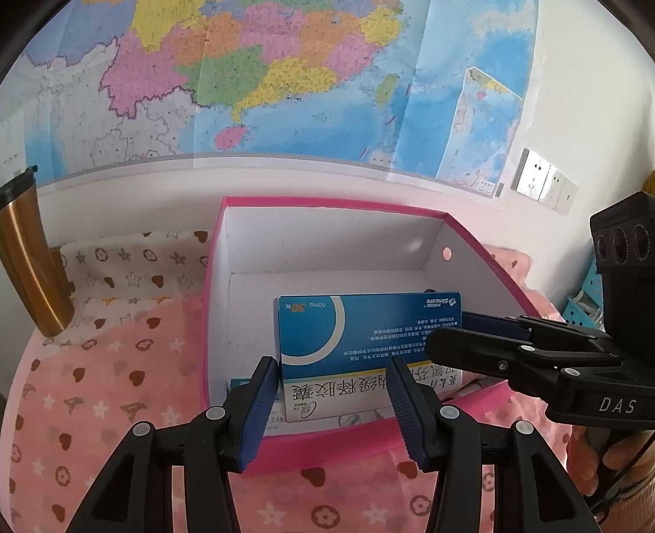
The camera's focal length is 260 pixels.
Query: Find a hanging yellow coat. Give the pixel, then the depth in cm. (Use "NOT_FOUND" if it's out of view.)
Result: NOT_FOUND
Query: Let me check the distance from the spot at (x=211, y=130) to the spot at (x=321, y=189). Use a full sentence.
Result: The Euclidean distance from the spot at (x=211, y=130) to the spot at (x=321, y=189) measures 15.3 cm.
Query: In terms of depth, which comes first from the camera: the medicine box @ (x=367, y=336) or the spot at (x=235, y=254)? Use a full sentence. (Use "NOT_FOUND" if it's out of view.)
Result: For the medicine box @ (x=367, y=336) versus the spot at (x=235, y=254), closer to the camera is the medicine box @ (x=367, y=336).
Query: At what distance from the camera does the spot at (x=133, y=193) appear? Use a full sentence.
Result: In this image, the depth of the spot at (x=133, y=193) is roughly 25.8 cm.
